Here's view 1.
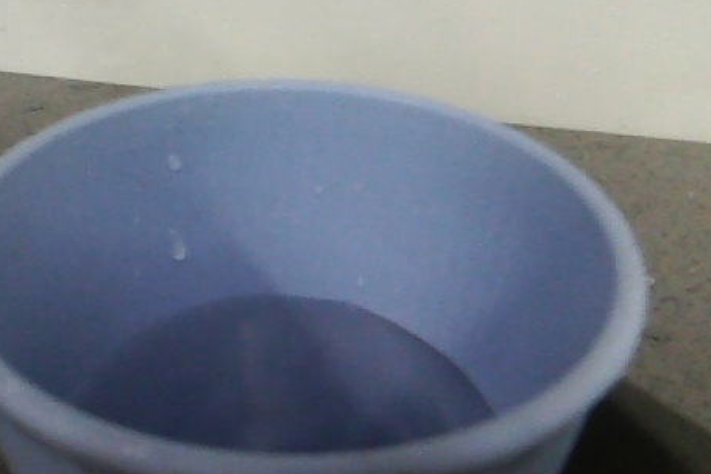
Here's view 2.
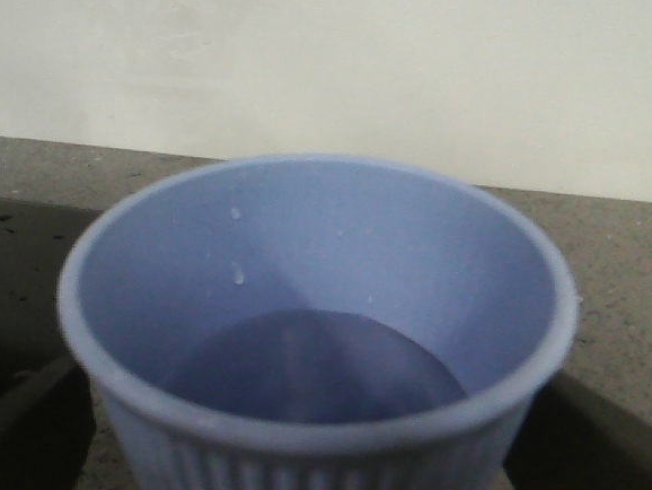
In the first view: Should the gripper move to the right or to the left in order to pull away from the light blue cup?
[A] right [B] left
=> A
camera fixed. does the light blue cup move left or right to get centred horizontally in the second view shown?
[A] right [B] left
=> A
